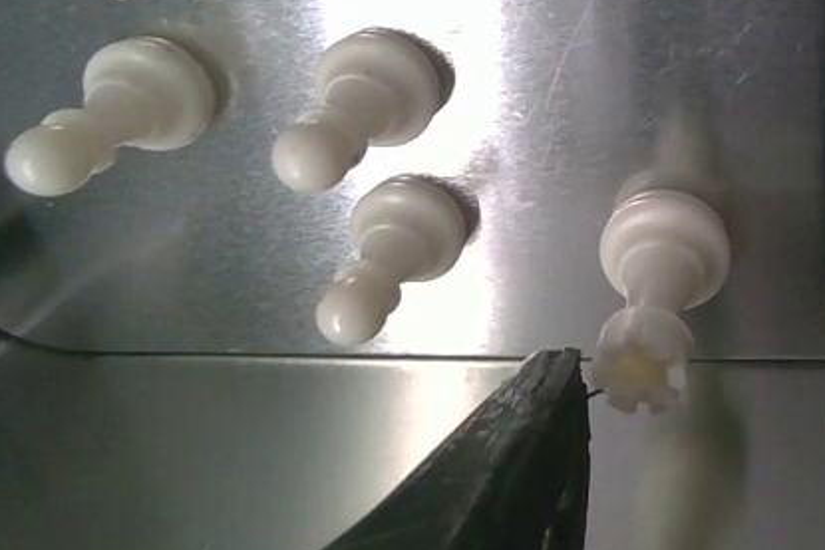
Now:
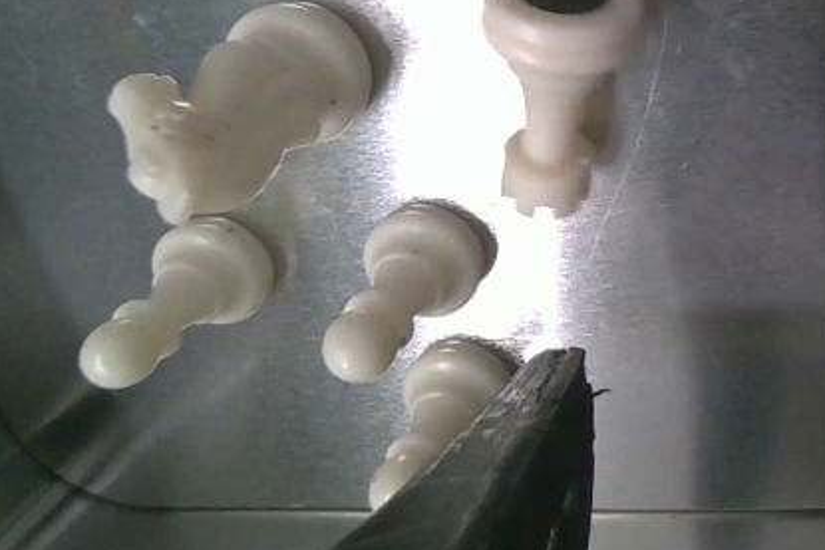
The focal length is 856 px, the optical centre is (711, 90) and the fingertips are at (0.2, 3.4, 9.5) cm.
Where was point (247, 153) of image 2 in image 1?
out of view
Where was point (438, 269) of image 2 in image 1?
[393, 93]
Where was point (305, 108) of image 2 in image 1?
out of view
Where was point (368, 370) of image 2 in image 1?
[319, 179]
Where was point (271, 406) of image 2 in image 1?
[209, 244]
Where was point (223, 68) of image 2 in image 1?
out of view
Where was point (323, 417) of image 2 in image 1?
[264, 257]
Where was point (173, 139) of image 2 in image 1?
out of view
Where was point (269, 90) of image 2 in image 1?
out of view
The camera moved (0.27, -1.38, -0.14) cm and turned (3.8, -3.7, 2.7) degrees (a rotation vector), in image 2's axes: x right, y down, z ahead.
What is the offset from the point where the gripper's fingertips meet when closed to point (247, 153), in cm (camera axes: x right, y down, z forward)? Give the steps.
Same point in image 1: out of view, so can't triangulate
Depth ≈ 8.8 cm
Right of the camera = (x - centre x) × depth / focal length = (247 - 711) × 8.8 / 856 = -4.8 cm
Down from the camera = (y - centre y) × depth / focal length = (153 - 90) × 8.8 / 856 = 0.6 cm
From the fingertips = (right, down, depth) - fingertips = (-4.8, 0.6, 8.8) - (0.2, 3.4, 9.5) = (-5.0, -2.8, -0.7) cm
Would the fingertips close on that exact spot? no
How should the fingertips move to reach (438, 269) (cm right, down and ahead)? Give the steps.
Same point in image 1: (393, 93)
Lens distortion: small
Without the rotation = (393, 93) rotated by (-3.8, 3.7, -2.7) degrees = (455, 163)
Disparity in y = 163 - 269 = -106 px
Pixels from centre = 163 - 90 = 73 px
Depth = (focal length × move down - pixels from centre × move ahead) / disparity = (856 × (-1.38) - 73 × (-0.14)) / (-106) = (-1181.28 - (-10.22)) / (-106) = -1171.06 / (-106) = 11.0 cm
Right of the camera = (x - centre x) × depth / focal length = (438 - 711) × 11.0 / 856 = -3.5 cm
Down from the camera = (y - centre y) × depth / focal length = (269 - 90) × 11.0 / 856 = 2.3 cm
From the fingertips = (right, down, depth) - fingertips = (-3.5, 2.3, 11.0) - (0.2, 3.4, 9.5) = (-3.7, -1.1, 1.5) cm
Would the fingertips close on that exact spot? no
